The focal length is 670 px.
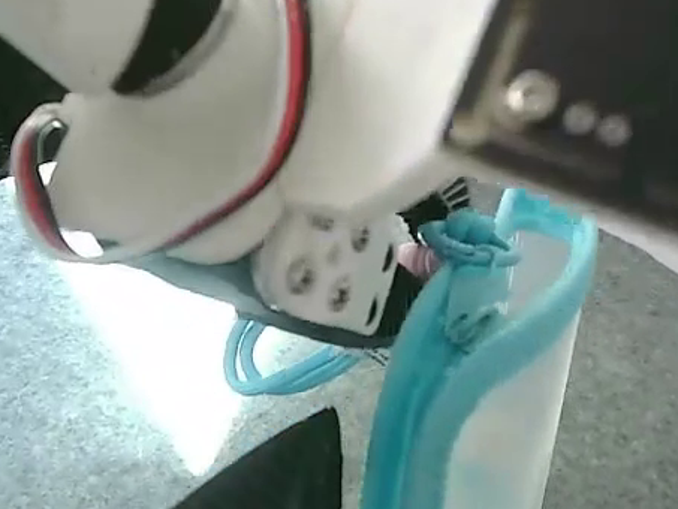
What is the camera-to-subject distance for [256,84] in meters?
0.10

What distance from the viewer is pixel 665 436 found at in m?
0.35

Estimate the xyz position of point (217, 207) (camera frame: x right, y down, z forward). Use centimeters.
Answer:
(-1.7, -0.7, 9.9)

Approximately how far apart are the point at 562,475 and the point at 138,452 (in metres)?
0.22

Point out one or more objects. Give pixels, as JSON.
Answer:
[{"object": "teal pouch", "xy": [479, 448]}]

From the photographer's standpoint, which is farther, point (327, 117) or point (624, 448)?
point (624, 448)

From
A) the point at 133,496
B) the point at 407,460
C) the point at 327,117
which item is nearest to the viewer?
the point at 327,117

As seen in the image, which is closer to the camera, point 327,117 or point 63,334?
point 327,117

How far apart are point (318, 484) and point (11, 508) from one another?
0.935 ft

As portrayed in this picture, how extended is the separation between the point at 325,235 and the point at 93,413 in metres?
0.32

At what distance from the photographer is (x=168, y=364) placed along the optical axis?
15.81 inches

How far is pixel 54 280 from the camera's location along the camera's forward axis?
1.498 feet

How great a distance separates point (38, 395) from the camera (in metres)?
0.39

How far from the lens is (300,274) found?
10.2 cm

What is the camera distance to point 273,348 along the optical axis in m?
0.41

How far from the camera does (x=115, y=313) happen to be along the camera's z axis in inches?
17.06

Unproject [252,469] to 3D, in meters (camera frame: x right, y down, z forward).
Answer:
(-0.014, 0.035, 0.108)

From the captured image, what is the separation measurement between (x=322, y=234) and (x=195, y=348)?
12.79 inches
